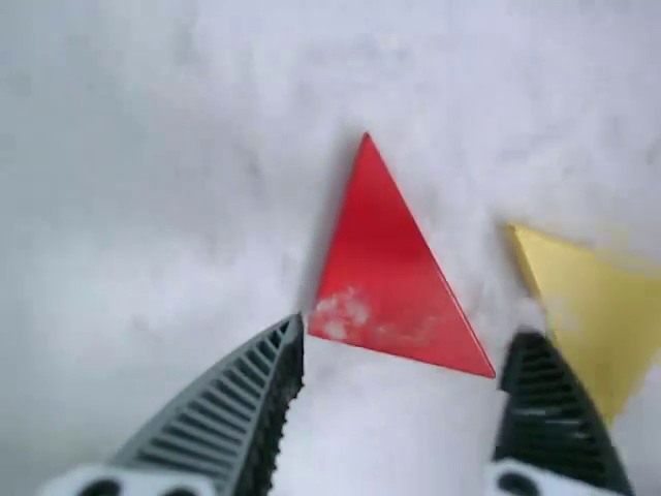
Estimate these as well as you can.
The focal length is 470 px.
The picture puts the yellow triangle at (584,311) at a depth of 0.160 meters.
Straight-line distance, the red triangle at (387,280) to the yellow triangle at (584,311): 0.069 meters.
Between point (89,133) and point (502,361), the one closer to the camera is point (89,133).
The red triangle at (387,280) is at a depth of 0.152 meters.
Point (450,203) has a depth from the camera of 0.150 meters.
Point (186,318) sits 0.161 meters from the camera.
